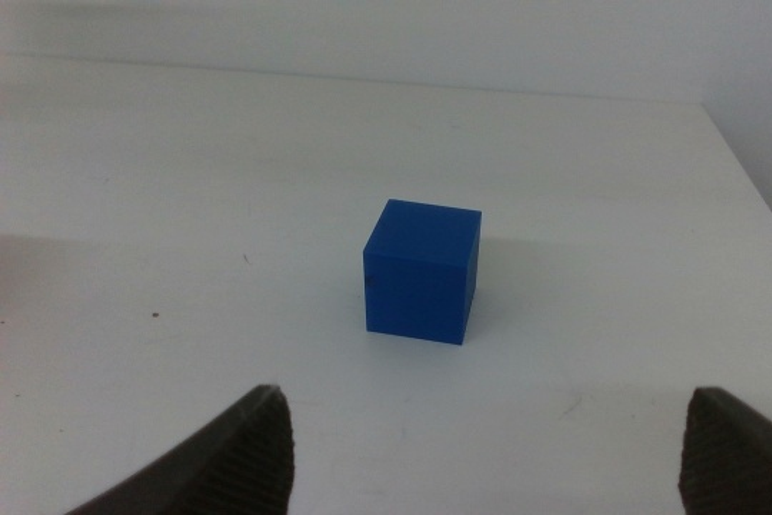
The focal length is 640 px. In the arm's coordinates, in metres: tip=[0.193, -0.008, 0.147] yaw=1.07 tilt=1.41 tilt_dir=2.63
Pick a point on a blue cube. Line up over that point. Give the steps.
Blue cube: at (421, 252)
Going straight down, the gripper lands: below the image
Gap right in the image ≈ -0.020 m
Gap up in the image ≈ 0.176 m
Image right, in the arm's axes = (cos(yaw), sin(yaw)) = (cos(1.07), sin(1.07)) = (0.480, 0.877)
Image up, in the arm's axes = (-sin(yaw), cos(yaw)) = (-0.877, 0.480)
Move = gap right * image right + gap up * image up = -0.020 * (0.480, 0.877) + 0.176 * (-0.877, 0.480) = (-0.164, 0.067) m
Goal = tip + move = (0.193, -0.008) + (-0.164, 0.067) = (0.029, 0.059) m
Length of the move = sqrt((-0.164)^2 + 0.067^2) = 0.177 m
Lined up before the move (within 0.02 m)? 0.177 >= 0.02, so no
